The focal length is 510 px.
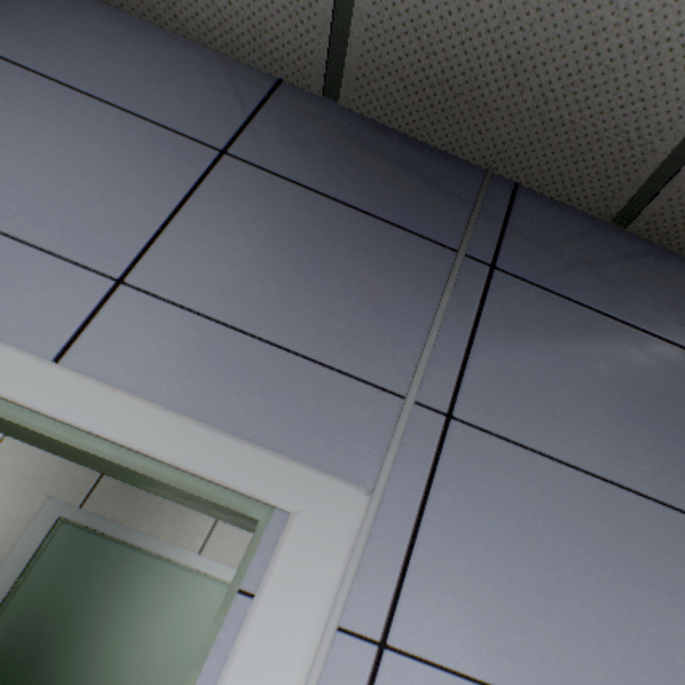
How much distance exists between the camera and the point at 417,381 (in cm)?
119

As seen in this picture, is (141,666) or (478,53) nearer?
(478,53)

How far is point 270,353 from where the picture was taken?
1.20 meters

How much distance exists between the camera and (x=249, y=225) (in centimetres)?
136

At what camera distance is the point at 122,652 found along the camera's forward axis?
11.7 feet

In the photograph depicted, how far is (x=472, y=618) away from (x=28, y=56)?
182cm

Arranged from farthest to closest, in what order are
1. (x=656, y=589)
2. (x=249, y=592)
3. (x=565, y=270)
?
(x=565, y=270)
(x=656, y=589)
(x=249, y=592)

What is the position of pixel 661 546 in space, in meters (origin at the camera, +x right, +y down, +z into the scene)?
(0.73, 0.47, 1.10)

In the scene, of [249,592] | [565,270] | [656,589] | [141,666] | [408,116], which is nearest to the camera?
[249,592]

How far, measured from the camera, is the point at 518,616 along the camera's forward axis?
0.99m

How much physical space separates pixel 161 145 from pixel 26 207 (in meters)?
0.37

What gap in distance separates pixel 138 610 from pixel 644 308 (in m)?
3.74

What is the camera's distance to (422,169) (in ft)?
5.13

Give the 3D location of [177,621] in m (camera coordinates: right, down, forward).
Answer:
(-1.11, 1.93, 3.68)

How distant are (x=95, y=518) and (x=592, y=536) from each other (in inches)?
148

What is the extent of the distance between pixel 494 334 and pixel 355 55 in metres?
0.90

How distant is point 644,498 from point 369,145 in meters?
1.24

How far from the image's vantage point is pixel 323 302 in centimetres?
128

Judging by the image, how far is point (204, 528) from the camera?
3994 mm

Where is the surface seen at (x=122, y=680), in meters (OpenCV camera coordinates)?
(-1.40, 2.19, 3.49)

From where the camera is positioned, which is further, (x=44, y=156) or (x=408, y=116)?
(x=408, y=116)

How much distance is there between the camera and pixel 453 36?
4.36 feet

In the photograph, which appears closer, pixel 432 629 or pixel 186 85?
pixel 432 629
